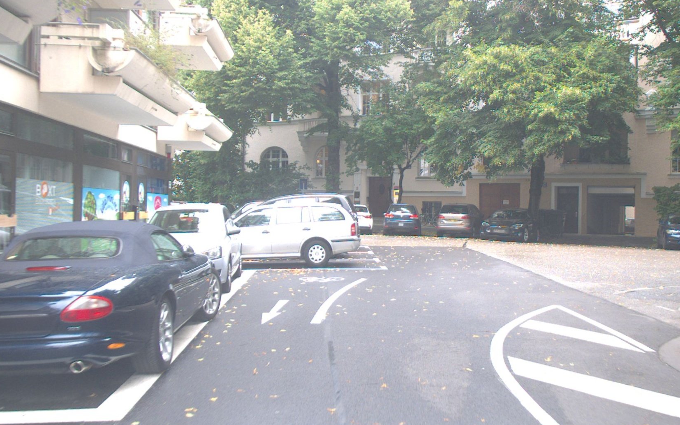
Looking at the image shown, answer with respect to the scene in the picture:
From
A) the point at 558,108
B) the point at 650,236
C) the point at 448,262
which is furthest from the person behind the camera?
the point at 650,236

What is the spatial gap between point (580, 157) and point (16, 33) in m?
36.1

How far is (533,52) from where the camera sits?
2711 cm

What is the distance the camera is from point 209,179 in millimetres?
41011

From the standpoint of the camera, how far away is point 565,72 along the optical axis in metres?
27.2

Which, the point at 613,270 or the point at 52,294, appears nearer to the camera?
the point at 52,294

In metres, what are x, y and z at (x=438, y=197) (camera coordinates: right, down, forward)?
(6.10, -0.85, 40.77)

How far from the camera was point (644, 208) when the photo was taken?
35407mm

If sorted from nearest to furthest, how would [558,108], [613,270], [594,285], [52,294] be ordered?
1. [52,294]
2. [594,285]
3. [613,270]
4. [558,108]

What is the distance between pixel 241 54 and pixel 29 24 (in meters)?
21.8

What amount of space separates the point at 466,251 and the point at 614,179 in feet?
64.8

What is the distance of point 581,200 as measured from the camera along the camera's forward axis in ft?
121

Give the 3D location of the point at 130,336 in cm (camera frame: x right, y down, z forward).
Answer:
(-162, 92, 520)

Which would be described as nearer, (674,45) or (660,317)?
(660,317)

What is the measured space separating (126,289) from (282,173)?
33.1m

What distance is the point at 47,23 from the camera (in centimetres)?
845

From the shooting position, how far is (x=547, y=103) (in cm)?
2523

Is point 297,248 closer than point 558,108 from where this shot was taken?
Yes

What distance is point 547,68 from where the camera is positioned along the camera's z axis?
88.5ft

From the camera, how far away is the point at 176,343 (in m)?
6.11

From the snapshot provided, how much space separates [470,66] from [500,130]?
2895 mm

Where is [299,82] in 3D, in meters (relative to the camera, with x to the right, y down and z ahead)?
(-1.98, -6.06, 32.54)

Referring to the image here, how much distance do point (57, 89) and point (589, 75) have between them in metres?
21.1
